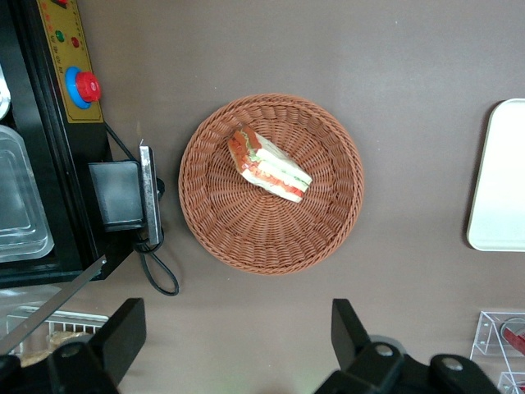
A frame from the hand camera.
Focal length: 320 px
If the robot must leave behind whichever item appears nearer the top of the photo, which of the red button @ 83,86 or the sandwich does it take?

The sandwich.

For someone opposite the camera, to bring the red button @ 83,86 closer to the sandwich, should I say move it to your left or right?

Left.

Which way, left or right, should you tell someone standing behind the camera and facing the same way to turn so the red button @ 83,86 is straight ahead?

Left.

If the picture loses rows of pixels from its top, does the sandwich outlast the red button @ 83,86?

Yes.

